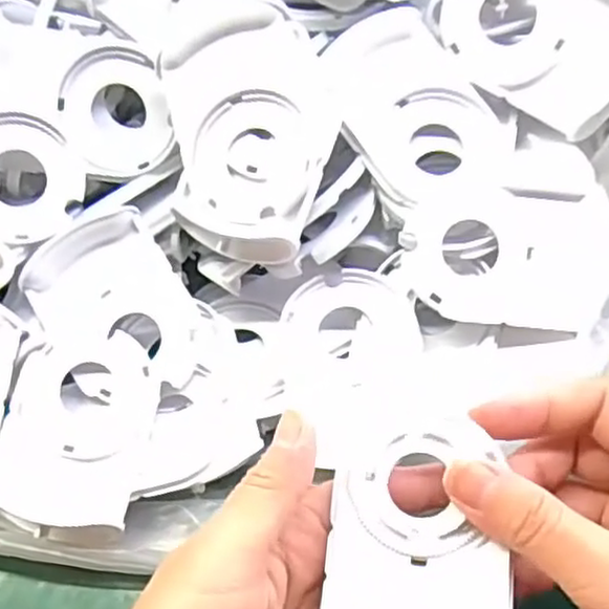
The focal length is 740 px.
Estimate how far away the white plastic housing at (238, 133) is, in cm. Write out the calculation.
Edges: (238, 0), (265, 266)
True size ~ 10.9 cm
Apparent size = sqrt((265 - 238)**2 + (266 - 0)**2) = 267 px
Depth = focal length * true size / apparent size = 740 * 10.9 / 267 = 30.2 cm
